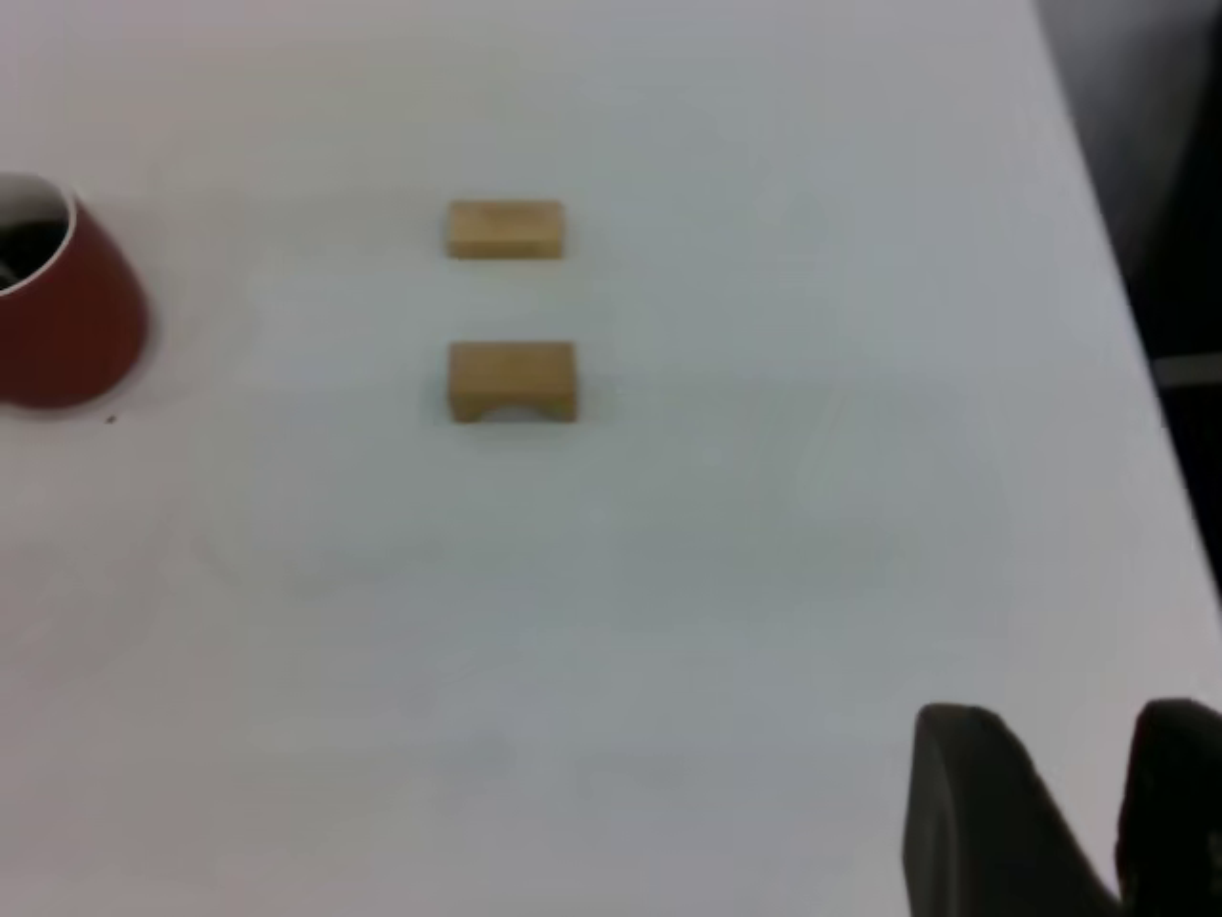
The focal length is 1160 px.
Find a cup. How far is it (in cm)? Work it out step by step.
Position in the image: (58, 316)
Edge pixels: (74, 193), (74, 404)
Size in pixels = 404 − 193 = 211 px
Physical size ≈ 10.2 cm
Depth = focal length × physical size / size in pixels = 1160 × 10.2 / 211 = 56.1 cm
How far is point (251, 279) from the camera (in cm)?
62.7
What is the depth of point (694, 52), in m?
0.72
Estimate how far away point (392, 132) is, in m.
0.69
